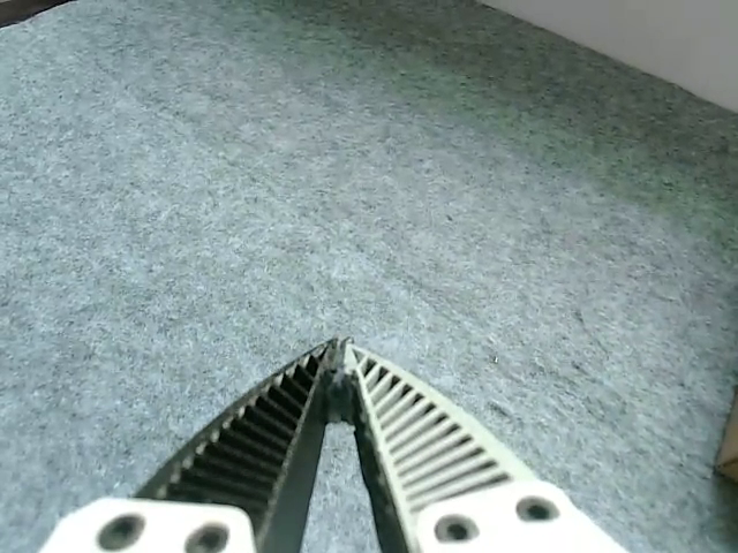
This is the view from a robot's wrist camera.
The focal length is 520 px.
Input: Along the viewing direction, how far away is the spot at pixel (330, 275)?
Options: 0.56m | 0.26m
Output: 0.26m
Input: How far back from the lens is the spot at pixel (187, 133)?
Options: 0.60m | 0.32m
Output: 0.32m
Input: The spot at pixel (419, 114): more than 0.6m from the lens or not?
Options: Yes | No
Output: No
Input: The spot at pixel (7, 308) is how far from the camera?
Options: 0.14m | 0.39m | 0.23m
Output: 0.23m
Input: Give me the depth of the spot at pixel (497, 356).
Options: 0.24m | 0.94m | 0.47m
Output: 0.24m
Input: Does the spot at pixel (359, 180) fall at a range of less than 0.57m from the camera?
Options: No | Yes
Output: Yes
